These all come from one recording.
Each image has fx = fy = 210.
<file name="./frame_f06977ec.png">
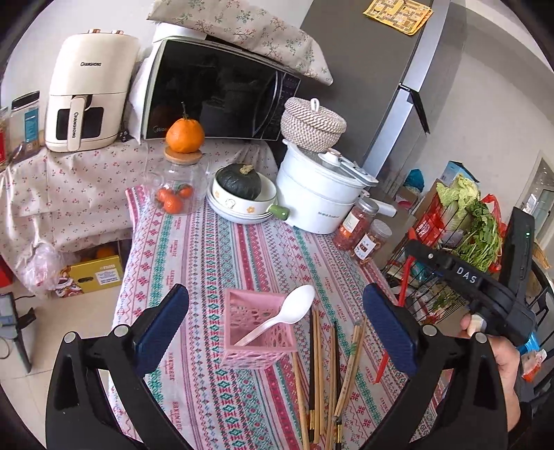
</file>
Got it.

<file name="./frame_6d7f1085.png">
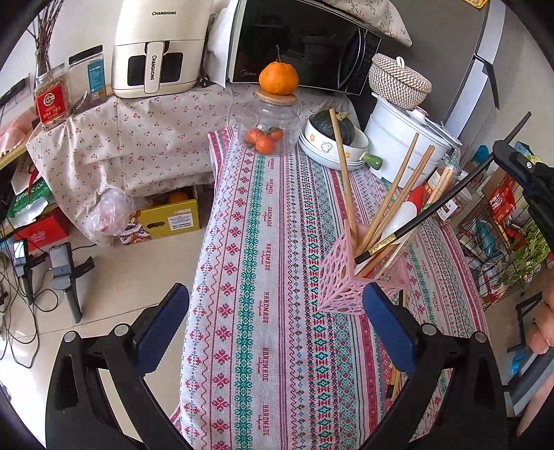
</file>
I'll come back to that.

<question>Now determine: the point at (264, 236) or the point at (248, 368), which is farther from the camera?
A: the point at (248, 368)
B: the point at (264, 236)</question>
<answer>B</answer>
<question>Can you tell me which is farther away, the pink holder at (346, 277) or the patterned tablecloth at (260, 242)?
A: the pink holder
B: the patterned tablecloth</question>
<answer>B</answer>
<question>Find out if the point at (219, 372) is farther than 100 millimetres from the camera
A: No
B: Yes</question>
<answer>B</answer>
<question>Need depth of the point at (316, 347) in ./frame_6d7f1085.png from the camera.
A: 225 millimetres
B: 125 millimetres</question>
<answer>A</answer>
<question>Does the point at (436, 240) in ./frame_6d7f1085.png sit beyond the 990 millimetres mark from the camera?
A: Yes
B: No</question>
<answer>B</answer>
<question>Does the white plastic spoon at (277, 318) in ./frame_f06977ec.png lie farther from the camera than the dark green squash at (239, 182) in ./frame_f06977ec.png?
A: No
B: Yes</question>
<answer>A</answer>
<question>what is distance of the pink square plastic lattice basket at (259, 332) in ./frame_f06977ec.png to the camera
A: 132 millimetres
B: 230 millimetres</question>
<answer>B</answer>
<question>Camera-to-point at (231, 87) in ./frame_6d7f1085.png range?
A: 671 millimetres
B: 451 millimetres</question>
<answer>B</answer>
